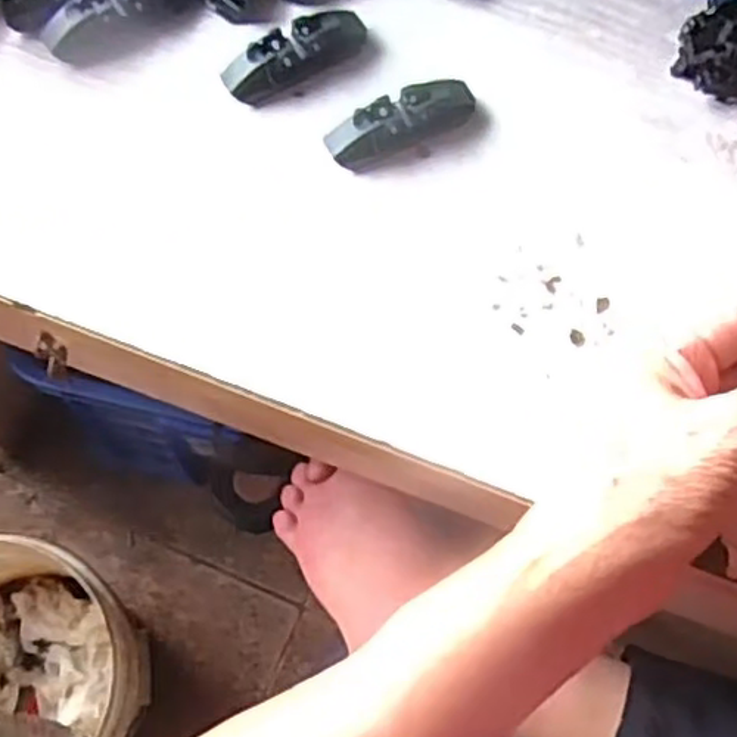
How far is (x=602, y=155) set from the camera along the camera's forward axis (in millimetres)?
418

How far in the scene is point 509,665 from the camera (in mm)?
281

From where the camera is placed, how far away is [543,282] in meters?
0.395

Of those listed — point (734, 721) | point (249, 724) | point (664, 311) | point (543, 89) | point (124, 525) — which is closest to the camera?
point (249, 724)

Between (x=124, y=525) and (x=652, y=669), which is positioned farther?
(x=124, y=525)

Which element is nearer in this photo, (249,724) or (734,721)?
(249,724)

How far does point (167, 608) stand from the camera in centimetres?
108.9

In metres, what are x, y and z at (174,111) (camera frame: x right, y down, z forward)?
(-0.090, -0.119, 0.417)

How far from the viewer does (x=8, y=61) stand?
42.3 cm

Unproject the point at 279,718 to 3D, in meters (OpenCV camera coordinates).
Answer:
(-0.031, 0.120, 0.303)

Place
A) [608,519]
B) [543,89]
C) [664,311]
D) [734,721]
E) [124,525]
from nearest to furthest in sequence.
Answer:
[608,519] → [664,311] → [543,89] → [734,721] → [124,525]

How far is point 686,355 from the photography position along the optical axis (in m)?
0.309

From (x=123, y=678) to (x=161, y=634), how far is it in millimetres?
251

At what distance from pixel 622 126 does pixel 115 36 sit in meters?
0.242

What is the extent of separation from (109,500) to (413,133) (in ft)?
2.734

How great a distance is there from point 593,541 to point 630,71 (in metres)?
0.263

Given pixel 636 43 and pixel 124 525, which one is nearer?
pixel 636 43

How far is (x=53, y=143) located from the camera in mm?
413

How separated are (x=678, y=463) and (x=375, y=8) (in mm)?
278

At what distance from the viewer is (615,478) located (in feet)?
0.920

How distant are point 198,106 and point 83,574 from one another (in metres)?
0.565

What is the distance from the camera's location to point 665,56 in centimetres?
44.0

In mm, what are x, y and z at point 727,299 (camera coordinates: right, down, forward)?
(160, -30, 397)
